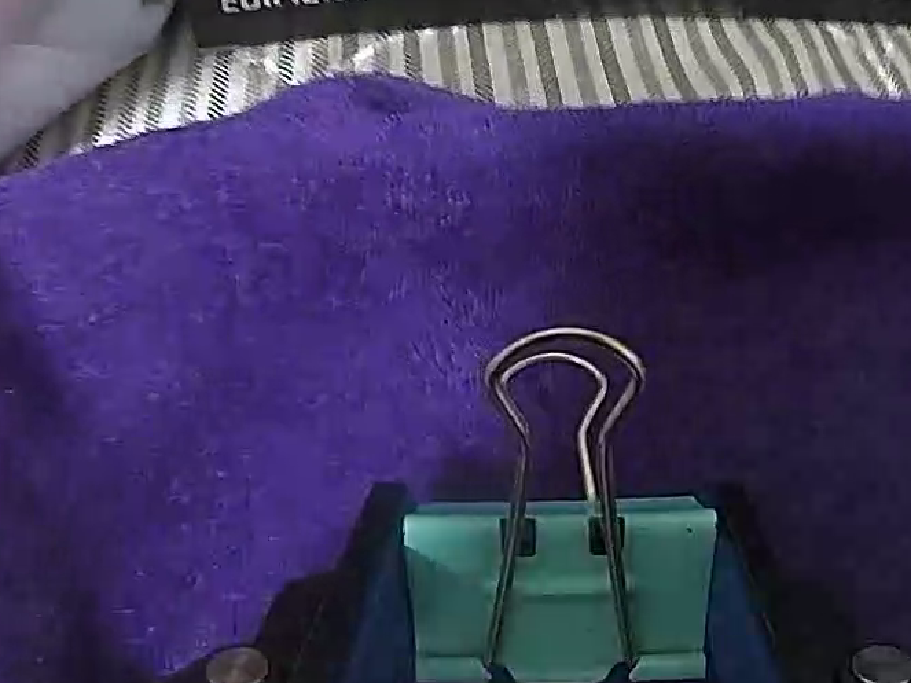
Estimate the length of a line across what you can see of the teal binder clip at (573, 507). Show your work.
Real size ≈ 3.6 cm
Edge pixels: (428, 507), (706, 507)
Apparent size = 706 − 428 = 278 px
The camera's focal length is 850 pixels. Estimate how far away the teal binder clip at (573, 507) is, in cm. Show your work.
Depth = focal length × real size / apparent size = 850 × 3.6 / 278 = 11.0 cm
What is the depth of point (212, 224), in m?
0.127
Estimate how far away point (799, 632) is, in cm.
8.0
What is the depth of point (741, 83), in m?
0.198
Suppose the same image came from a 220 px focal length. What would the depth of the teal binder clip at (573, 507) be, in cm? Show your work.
Depth = focal length × real size / apparent size = 220 × 3.6 / 278 = 2.8 cm
